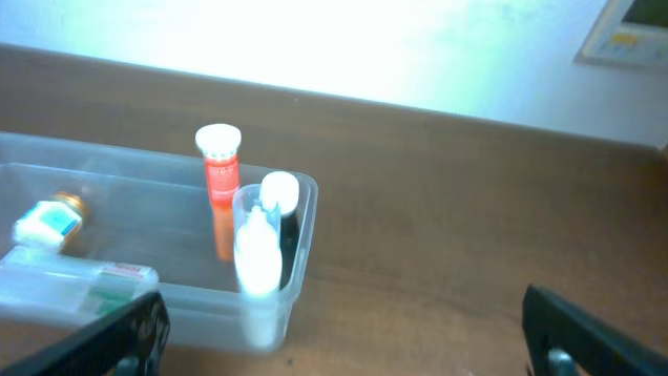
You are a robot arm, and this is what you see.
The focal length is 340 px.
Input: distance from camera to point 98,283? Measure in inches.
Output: 10.9 inches
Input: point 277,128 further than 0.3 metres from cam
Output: yes
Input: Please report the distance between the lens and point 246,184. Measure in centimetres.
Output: 30.9 centimetres
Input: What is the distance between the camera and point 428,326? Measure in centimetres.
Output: 31.9 centimetres
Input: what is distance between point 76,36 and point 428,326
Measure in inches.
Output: 30.8 inches
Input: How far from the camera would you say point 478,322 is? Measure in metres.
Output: 0.327 metres
